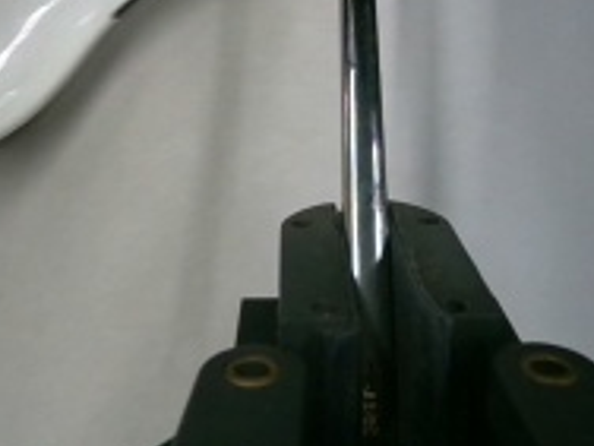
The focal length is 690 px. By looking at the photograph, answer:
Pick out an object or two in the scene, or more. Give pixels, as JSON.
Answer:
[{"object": "steel rod", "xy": [358, 71]}]

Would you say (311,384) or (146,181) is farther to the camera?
(146,181)

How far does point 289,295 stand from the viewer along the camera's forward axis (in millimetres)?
85

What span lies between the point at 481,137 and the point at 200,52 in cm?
7.3

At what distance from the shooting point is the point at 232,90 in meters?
0.169

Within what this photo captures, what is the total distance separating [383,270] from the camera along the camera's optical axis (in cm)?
9.6

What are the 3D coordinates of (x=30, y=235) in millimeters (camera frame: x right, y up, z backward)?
(-62, -3, -160)

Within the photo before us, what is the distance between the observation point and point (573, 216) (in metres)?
0.156

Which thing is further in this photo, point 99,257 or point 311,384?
point 99,257

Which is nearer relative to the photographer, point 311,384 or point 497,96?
point 311,384

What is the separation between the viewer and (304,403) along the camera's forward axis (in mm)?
68

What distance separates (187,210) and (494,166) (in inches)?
2.85

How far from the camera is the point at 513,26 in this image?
0.171 metres

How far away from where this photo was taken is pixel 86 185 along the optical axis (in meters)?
0.163

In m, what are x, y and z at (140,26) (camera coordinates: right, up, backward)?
(-0.040, 0.050, -0.175)

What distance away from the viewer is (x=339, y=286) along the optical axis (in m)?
0.087

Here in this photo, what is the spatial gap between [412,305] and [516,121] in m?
0.094

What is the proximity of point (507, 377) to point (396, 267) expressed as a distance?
0.028 meters
